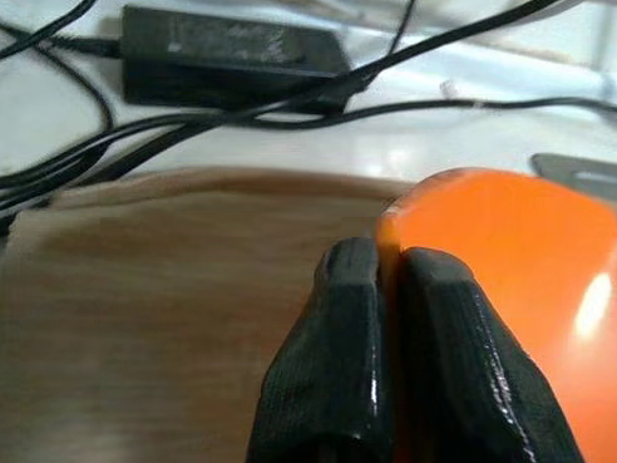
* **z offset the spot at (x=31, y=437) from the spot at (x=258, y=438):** 10cm
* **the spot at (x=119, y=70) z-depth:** 29cm
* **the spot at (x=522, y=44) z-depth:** 37cm
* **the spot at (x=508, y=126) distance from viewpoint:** 37cm
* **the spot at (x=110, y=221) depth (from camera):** 21cm
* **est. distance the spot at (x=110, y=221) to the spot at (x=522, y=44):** 32cm
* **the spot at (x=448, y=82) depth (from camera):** 36cm
